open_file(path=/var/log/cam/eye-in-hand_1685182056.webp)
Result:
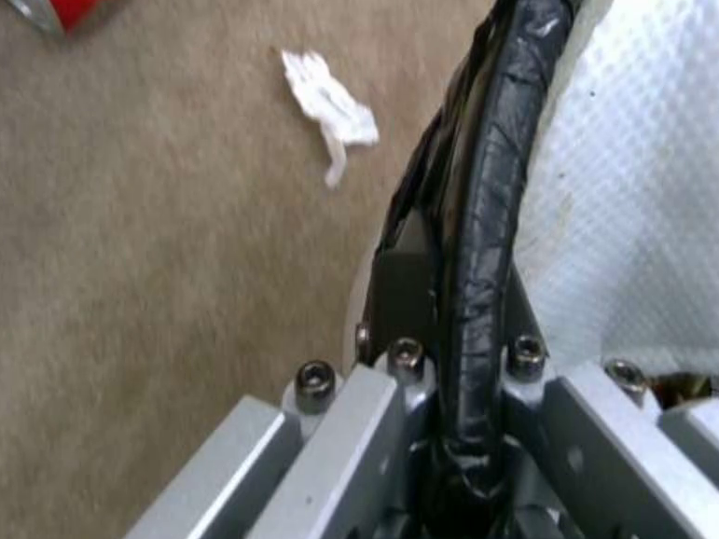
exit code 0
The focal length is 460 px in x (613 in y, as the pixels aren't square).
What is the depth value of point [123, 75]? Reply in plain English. Close to 374 mm.
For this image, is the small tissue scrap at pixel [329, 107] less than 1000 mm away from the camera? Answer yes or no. Yes.
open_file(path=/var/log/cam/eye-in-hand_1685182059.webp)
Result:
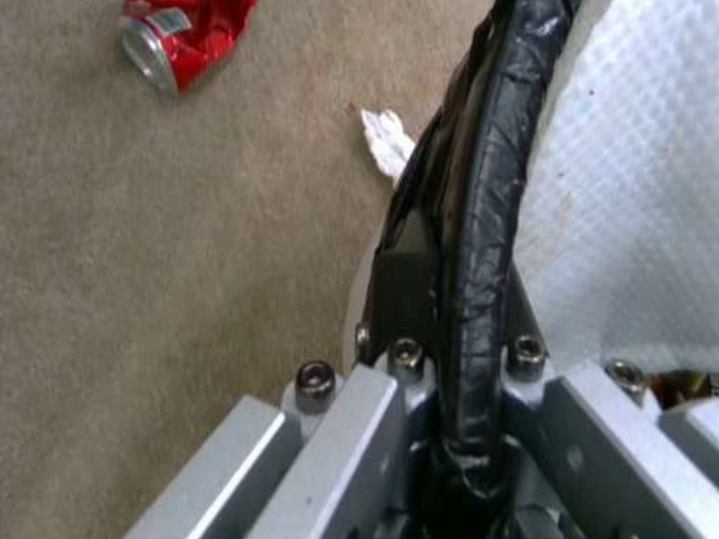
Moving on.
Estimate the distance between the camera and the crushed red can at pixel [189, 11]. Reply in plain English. Estimated at 363 mm.
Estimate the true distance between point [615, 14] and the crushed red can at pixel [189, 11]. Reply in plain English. Estimated: 349 mm.
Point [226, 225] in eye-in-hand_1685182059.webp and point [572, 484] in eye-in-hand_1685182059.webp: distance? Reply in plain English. Around 349 mm.
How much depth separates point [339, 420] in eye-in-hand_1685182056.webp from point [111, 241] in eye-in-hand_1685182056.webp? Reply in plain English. 265 mm, approximately.
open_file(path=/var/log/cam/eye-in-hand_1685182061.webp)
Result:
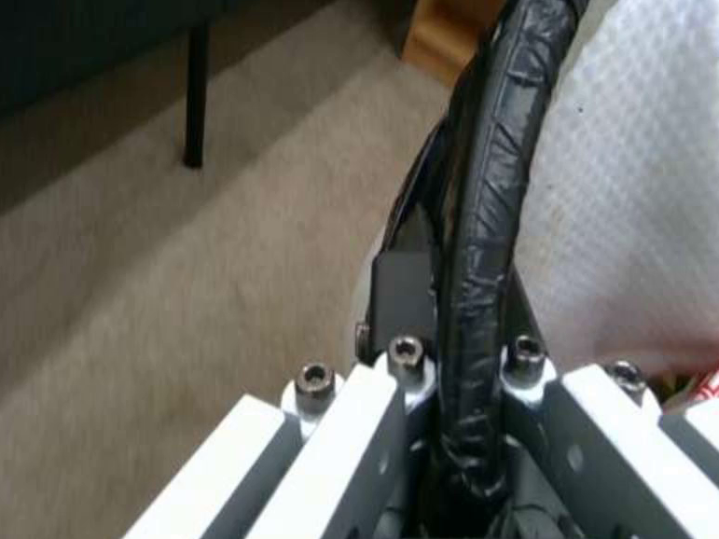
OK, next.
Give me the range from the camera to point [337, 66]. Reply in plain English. Around 966 mm.
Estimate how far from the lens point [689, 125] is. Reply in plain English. It's roughly 99 mm from the lens.
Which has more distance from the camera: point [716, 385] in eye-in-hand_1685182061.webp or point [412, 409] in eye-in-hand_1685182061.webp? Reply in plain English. Point [716, 385] in eye-in-hand_1685182061.webp is deeper.
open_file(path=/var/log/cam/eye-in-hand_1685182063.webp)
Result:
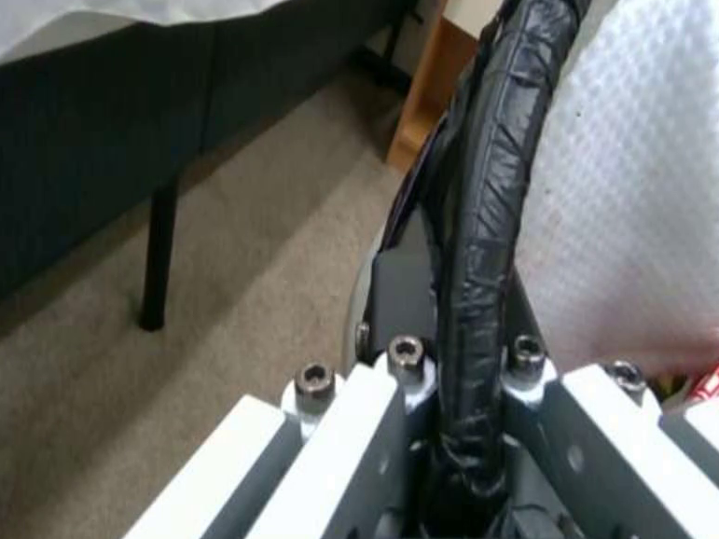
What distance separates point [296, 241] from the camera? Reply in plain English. Point [296, 241] sits about 739 mm away.
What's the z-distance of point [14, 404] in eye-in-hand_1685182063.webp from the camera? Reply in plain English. About 440 mm.
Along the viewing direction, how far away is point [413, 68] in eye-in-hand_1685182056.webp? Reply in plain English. Depth: 581 mm.
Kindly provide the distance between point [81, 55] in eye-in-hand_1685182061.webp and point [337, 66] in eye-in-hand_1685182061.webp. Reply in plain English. Estimated: 636 mm.
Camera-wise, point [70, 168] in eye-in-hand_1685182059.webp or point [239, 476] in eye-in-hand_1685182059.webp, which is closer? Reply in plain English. Point [239, 476] in eye-in-hand_1685182059.webp is closer.
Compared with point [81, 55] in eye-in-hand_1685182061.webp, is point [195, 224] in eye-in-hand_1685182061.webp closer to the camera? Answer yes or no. No.
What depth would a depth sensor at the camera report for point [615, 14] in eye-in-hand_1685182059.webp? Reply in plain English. About 95 mm.
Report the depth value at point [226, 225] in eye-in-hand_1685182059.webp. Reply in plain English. The depth is 389 mm.
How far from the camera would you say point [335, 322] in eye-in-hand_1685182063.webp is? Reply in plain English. 665 mm from the camera.
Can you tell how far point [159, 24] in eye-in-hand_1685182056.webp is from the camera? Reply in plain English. It's about 400 mm away.
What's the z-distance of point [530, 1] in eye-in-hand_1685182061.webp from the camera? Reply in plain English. About 87 mm from the camera.
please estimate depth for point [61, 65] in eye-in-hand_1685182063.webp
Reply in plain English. Close to 248 mm.
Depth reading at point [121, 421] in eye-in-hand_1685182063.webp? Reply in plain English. It's 467 mm away.
